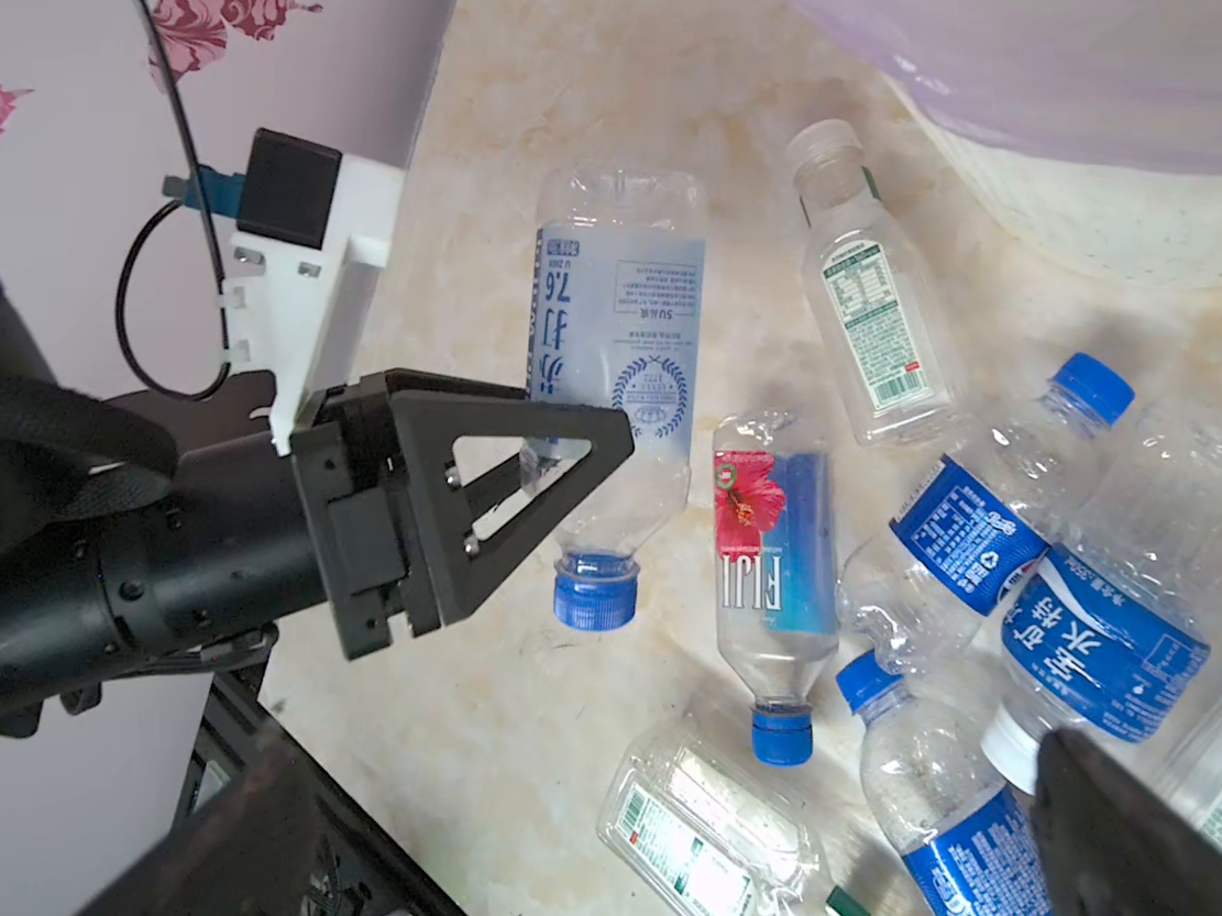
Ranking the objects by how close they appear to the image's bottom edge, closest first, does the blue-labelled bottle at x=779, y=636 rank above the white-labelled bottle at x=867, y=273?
Yes
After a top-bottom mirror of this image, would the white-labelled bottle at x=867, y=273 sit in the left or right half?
Right
